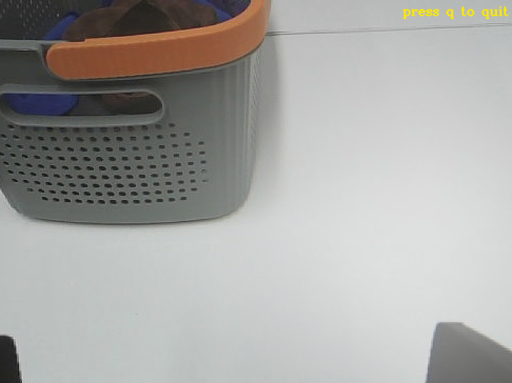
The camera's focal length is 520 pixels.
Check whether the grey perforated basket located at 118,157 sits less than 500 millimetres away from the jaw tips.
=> yes
